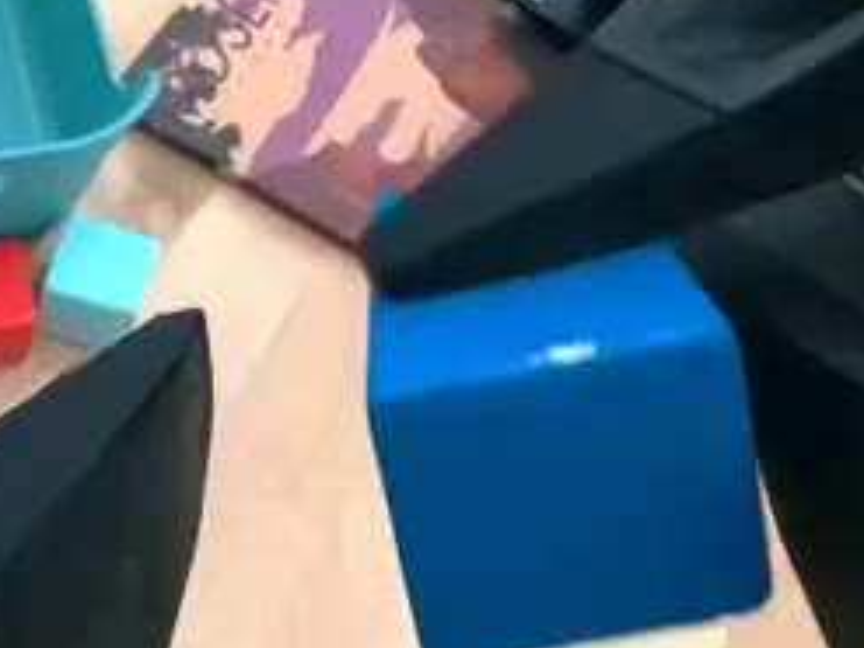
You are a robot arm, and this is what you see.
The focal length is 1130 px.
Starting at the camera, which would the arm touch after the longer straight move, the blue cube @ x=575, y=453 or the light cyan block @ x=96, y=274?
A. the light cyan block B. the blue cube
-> A. the light cyan block
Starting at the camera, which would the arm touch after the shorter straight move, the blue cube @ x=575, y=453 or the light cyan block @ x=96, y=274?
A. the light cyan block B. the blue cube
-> B. the blue cube
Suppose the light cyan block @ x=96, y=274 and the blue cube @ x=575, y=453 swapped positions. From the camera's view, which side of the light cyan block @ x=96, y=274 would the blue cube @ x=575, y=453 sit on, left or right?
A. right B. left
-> B. left
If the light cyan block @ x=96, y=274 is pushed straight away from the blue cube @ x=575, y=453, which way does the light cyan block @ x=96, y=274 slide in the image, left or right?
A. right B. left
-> B. left
